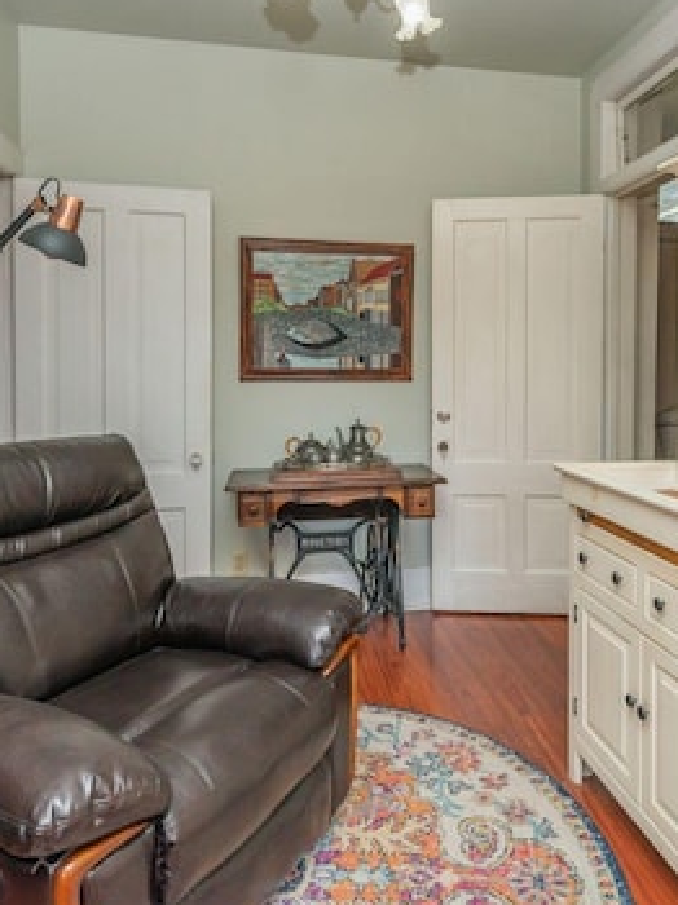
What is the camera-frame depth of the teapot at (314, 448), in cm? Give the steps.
Edge pixels: (280, 460), (340, 457)
Actual size across the view ≈ 28.7 cm
Size in pixels = √((340 - 280)² + (460 - 457)²) = 60 px
Focal length ≈ 680 px
Depth = focal length × actual size / size in pixels = 680 × 28.7 / 60 = 325.3 cm
